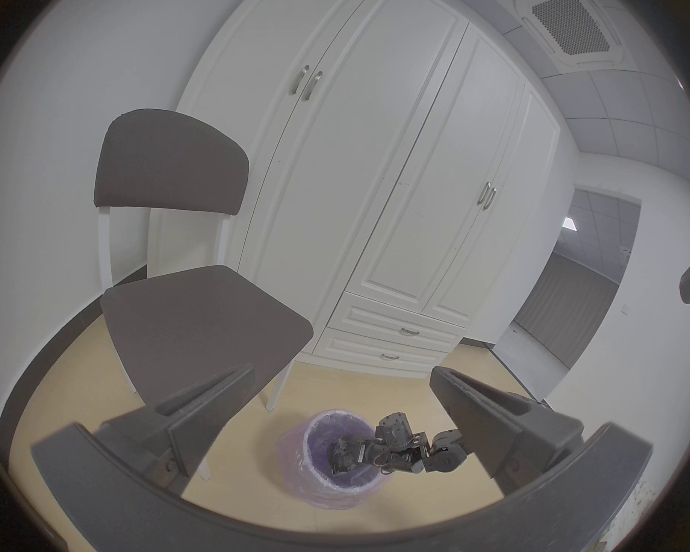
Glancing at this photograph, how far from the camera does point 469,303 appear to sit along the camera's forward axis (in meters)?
0.919

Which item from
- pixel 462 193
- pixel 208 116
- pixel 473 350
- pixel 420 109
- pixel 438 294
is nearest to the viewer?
pixel 208 116

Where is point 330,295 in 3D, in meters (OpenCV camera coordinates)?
(-0.058, 0.078, 0.757)

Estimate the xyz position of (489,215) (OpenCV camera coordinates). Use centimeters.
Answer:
(64.2, -26.8, 72.2)

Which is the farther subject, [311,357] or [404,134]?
[311,357]

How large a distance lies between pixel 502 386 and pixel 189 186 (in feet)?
8.241

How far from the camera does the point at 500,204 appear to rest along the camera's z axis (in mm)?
708

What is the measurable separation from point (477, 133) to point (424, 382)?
53.41 inches

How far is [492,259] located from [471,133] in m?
0.592

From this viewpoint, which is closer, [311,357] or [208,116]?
[208,116]

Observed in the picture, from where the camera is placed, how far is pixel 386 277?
76.4 centimetres

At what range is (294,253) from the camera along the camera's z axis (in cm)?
66.2

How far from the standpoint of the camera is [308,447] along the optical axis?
36.5cm

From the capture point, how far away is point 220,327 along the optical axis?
1.103 feet

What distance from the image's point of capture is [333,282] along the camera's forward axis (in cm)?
73.5

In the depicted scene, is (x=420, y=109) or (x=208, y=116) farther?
(x=420, y=109)

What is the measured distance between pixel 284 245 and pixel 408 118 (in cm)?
60.8

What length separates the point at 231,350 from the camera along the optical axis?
0.303 metres

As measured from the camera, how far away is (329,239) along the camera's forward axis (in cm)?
66.2

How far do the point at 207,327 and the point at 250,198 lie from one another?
16.64 inches

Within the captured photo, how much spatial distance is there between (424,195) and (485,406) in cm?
72.8

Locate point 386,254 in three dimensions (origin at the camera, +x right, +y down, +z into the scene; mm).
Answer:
(156, -79, 723)

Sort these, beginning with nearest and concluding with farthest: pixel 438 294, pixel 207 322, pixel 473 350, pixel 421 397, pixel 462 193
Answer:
pixel 207 322, pixel 462 193, pixel 438 294, pixel 421 397, pixel 473 350
